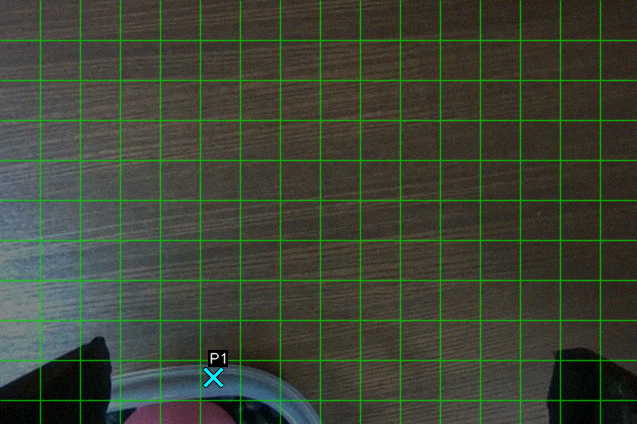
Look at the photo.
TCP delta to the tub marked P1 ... Left: 2.1 inches; down: 3.2 inches; forward: 3.0 inches.
